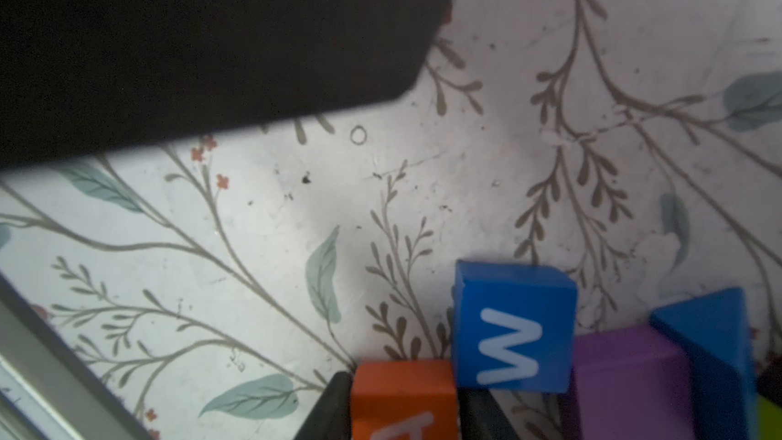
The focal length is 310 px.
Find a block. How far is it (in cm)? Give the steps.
Pixel: (515, 301)
Edges: (454, 324), (573, 331)
Apparent size = √((573 − 454)² + (331 − 324)²) = 119 px
Physical size ≈ 3.1 cm
Distance from the camera = focal length × physical size / apparent size = 310 × 3.1 / 119 = 8.1 cm
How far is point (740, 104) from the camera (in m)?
0.086
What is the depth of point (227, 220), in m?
0.097
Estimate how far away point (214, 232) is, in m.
0.098
